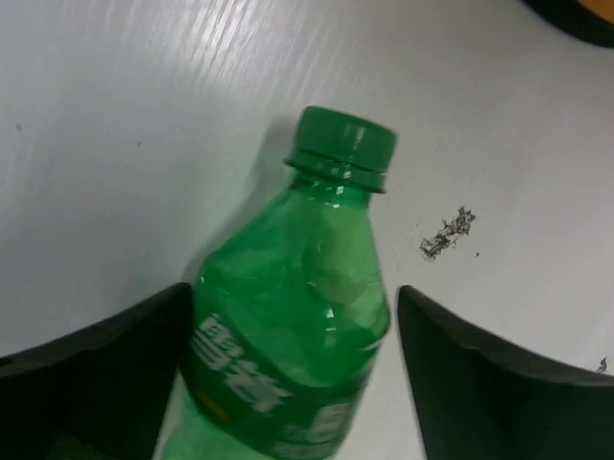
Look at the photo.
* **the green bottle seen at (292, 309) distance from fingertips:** 1.7 inches
